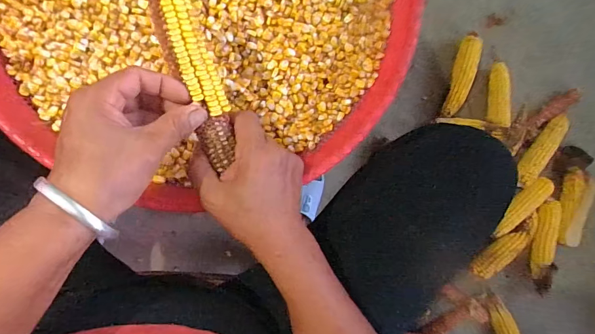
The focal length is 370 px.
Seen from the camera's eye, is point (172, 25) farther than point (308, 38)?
No

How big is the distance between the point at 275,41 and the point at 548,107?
759mm

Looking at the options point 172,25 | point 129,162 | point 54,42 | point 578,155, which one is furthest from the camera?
point 578,155

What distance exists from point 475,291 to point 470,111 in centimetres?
40.6

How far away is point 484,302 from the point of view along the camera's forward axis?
79.1 cm

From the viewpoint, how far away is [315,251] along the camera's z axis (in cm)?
32.0

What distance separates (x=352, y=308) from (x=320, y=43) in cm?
27.7

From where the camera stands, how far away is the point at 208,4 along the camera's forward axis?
0.402 m

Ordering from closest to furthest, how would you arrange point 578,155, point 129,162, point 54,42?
point 129,162 < point 54,42 < point 578,155

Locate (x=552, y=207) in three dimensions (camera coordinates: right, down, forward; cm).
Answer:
(56.8, 9.0, 81.5)

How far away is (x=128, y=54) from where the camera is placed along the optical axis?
392 millimetres

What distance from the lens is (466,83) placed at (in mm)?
811

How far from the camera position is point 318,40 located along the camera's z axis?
407 mm

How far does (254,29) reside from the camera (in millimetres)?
405

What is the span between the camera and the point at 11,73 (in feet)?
1.215

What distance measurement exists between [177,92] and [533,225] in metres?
0.836

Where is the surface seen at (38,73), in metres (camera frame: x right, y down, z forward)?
(-0.262, -0.095, 0.372)

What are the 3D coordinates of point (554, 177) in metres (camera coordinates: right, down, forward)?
(0.594, 0.023, 0.846)

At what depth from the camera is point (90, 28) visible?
0.382 m

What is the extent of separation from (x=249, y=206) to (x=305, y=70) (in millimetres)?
182

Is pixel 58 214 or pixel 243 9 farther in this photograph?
pixel 243 9

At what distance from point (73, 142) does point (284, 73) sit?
230 millimetres

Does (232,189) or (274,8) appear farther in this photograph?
(274,8)
